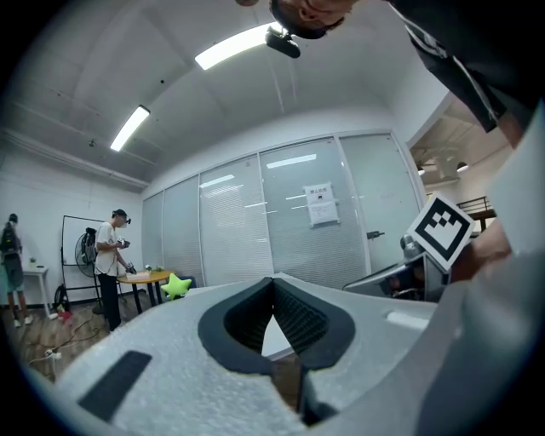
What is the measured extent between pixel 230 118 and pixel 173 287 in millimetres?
2774

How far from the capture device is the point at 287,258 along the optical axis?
4.856 ft

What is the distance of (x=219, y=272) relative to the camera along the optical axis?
65.49 inches

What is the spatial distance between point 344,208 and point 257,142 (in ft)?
5.04

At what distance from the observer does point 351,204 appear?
4.552 ft

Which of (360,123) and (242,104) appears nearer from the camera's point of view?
(360,123)

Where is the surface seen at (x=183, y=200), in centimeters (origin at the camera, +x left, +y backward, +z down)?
(158.4, -202.5, -25.5)

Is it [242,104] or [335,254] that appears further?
[242,104]

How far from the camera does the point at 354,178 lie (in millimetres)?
1425

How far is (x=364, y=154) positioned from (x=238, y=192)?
180.4 centimetres

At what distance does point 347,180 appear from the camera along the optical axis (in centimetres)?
143.2

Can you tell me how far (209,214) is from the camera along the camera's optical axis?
6.015ft

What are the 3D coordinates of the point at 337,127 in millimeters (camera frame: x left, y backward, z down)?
(-945, -1535, -1270)

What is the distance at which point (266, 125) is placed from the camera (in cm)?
180.7

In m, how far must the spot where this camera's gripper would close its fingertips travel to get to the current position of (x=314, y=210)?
1.46

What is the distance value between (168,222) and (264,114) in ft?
8.62

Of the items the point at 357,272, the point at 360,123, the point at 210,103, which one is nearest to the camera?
the point at 357,272

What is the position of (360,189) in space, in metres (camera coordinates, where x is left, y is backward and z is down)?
(-1.089, -1.393, -0.313)

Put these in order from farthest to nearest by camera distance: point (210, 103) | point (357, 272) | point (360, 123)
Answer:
point (210, 103) → point (360, 123) → point (357, 272)

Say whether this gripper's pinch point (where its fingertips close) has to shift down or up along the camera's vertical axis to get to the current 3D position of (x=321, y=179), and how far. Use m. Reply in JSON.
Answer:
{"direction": "up", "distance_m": 0.496}

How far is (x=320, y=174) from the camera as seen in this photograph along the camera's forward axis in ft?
4.99

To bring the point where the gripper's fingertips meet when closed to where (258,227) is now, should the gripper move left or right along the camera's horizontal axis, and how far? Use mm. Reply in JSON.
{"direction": "left", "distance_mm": 184}

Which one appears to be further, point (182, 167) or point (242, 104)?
point (182, 167)

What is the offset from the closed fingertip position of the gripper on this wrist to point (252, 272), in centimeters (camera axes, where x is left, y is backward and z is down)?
(26.2, -144.2, 68.0)

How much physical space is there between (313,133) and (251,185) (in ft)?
3.81

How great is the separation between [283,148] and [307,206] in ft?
2.94

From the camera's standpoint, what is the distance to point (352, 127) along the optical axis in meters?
1.48
